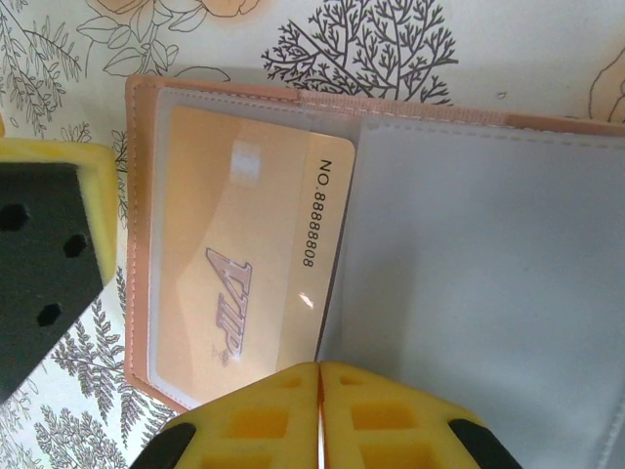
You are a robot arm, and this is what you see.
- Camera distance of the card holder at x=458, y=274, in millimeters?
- 79 millimeters
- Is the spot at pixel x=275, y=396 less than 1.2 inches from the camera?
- nope
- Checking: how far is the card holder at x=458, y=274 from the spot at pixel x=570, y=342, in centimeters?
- 2.4 centimeters
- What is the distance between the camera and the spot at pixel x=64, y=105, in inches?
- 5.2 inches
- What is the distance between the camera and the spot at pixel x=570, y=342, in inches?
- 2.9 inches
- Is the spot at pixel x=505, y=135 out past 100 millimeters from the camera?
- nope
